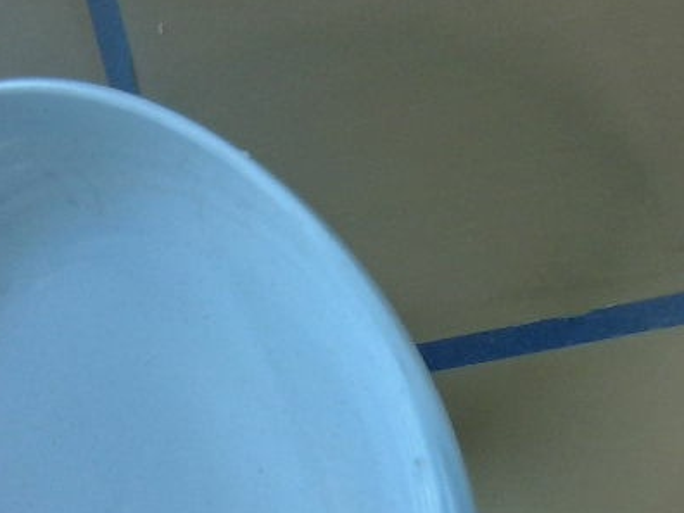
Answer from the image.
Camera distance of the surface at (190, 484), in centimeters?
21
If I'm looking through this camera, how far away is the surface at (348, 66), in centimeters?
25
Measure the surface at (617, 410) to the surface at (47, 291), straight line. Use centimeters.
17
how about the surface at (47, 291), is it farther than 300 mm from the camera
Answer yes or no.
no
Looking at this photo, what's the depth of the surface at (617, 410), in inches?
9
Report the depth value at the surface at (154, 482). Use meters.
0.21
